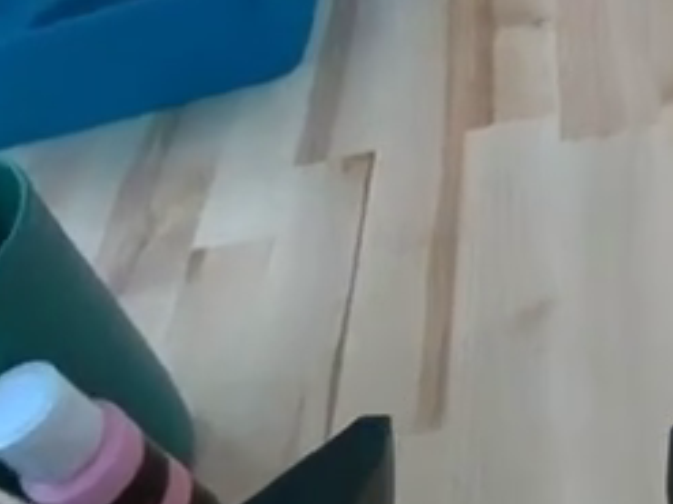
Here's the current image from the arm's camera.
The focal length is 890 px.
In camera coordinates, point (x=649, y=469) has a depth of 26.0 cm.
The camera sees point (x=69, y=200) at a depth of 49.5 cm.
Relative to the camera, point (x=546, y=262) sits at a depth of 33.2 cm.
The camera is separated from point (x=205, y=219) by 43.5 cm.
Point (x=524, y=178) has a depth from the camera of 36.8 cm.
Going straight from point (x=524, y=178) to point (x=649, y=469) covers 14.7 cm.
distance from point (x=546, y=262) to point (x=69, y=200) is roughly 27.6 cm
